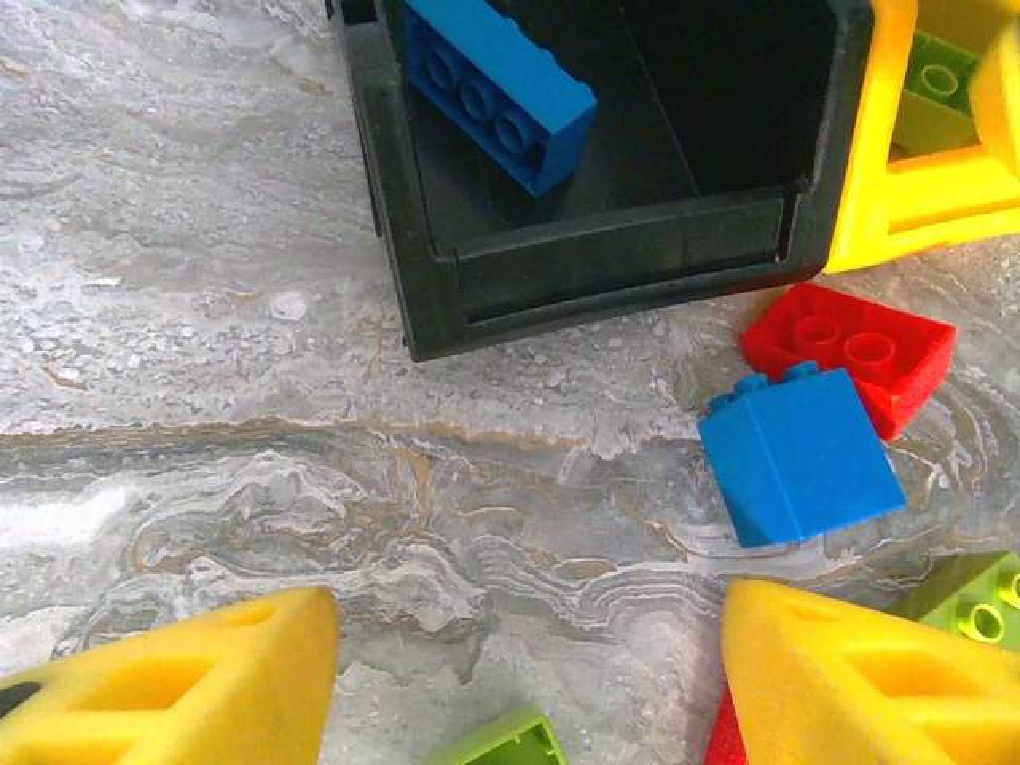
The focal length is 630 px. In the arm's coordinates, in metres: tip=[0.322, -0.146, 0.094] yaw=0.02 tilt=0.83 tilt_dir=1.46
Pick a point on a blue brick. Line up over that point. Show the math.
Blue brick: at (797, 455)
Spot straight below the gripper: (485, 623)
Offset right in the image ~ 0.075 m
Offset up in the image ~ 0.039 m
Image right, in the arm's axes = (cos(yaw), sin(yaw)) = (cos(0.02), sin(0.02)) = (1.000, 0.020)
Image up, in the arm's axes = (-sin(yaw), cos(yaw)) = (-0.020, 1.000)
Move = offset right * image right + offset up * image up = 0.075 * (1.000, 0.020) + 0.039 * (-0.020, 1.000) = (0.074, 0.041) m
Goal = tip + move = (0.322, -0.146) + (0.074, 0.041) = (0.396, -0.105) m
Length of the move = sqrt(0.074**2 + 0.041**2) = 0.085 m
Lined up to begin with (within 0.02 m)? 0.085 >= 0.02, so no
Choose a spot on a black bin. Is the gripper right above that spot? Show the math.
Black bin: at (606, 239)
Spot straight below the gripper: (485, 623)
Offset right in the image ~ 0.025 m
Offset up in the image ~ 0.090 m
Image right, in the arm's axes = (cos(yaw), sin(yaw)) = (cos(0.02), sin(0.02)) = (1.000, 0.020)
Image up, in the arm's axes = (-sin(yaw), cos(yaw)) = (-0.020, 1.000)
Move = offset right * image right + offset up * image up = 0.025 * (1.000, 0.020) + 0.090 * (-0.020, 1.000) = (0.023, 0.090) m
Goal = tip + move = (0.322, -0.146) + (0.023, 0.090) = (0.345, -0.056) m
Length of the move = sqrt(0.023**2 + 0.090**2) = 0.093 m
Lined up (within 0.02 m)? 0.093 >= 0.02, so no
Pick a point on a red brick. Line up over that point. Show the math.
Red brick: at (853, 351)
Spot straight below the gripper: (485, 623)
Offset right in the image ~ 0.104 m
Offset up in the image ~ 0.073 m
Image right, in the arm's axes = (cos(yaw), sin(yaw)) = (cos(0.02), sin(0.02)) = (1.000, 0.020)
Image up, in the arm's axes = (-sin(yaw), cos(yaw)) = (-0.020, 1.000)
Move = offset right * image right + offset up * image up = 0.104 * (1.000, 0.020) + 0.073 * (-0.020, 1.000) = (0.103, 0.075) m
Goal = tip + move = (0.322, -0.146) + (0.103, 0.075) = (0.425, -0.071) m
Length of the move = sqrt(0.103**2 + 0.075**2) = 0.127 m
Lined up to begin with (within 0.02 m)? 0.127 >= 0.02, so no
